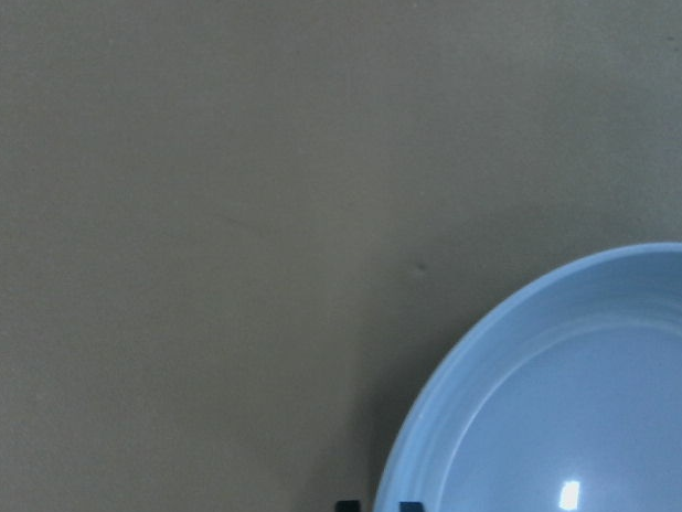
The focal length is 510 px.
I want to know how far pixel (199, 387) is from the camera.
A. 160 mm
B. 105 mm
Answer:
A
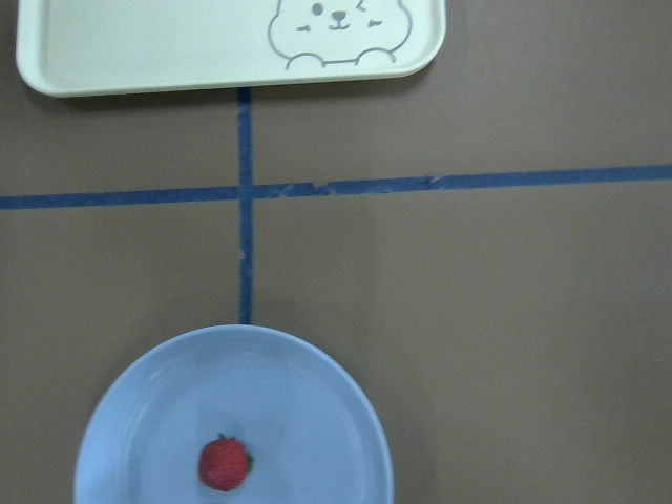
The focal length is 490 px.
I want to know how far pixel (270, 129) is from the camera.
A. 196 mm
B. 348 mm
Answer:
B
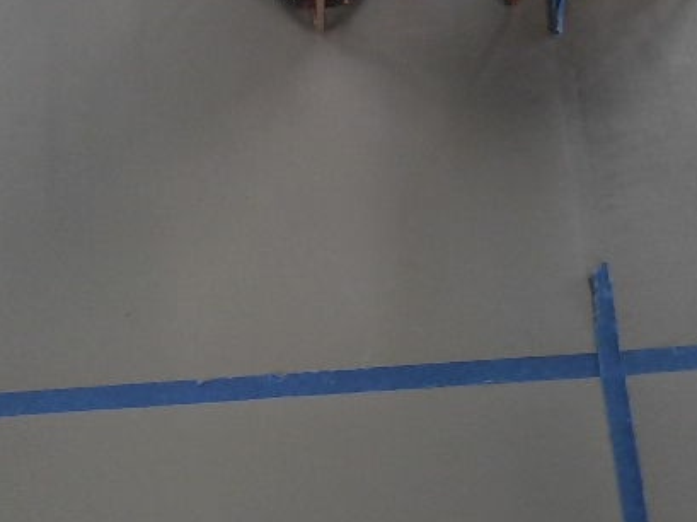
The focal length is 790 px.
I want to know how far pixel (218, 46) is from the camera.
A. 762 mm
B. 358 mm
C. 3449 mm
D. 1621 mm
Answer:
B
